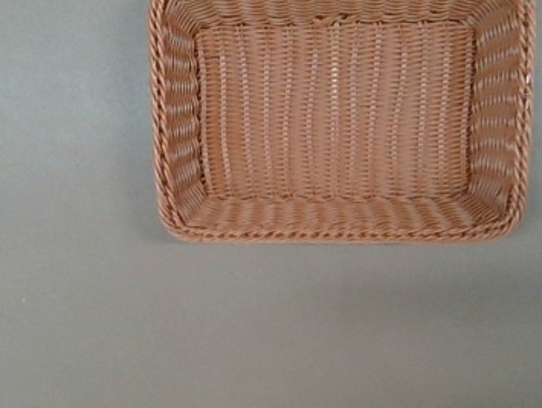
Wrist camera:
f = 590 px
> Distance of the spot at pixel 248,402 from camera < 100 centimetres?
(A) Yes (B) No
(A) Yes
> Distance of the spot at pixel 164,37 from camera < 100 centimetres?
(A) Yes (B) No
(A) Yes
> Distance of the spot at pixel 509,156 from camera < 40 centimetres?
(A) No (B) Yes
(A) No
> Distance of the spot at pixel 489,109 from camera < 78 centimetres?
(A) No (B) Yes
(B) Yes
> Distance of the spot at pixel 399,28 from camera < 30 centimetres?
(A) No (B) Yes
(A) No
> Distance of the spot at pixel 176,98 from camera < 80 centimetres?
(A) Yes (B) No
(A) Yes
